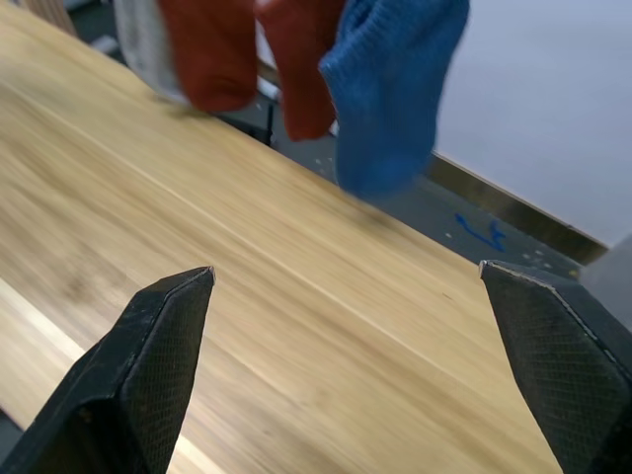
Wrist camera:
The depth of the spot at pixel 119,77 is 42.4 cm.
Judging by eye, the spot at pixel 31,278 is 30.3 cm from the camera.
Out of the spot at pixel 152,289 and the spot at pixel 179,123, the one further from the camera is the spot at pixel 179,123.
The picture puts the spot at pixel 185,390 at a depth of 8.2 cm.
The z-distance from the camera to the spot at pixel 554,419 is 7.3 cm.
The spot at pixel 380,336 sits 29.9 cm from the camera.
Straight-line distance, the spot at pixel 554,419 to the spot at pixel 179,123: 40.5 cm.
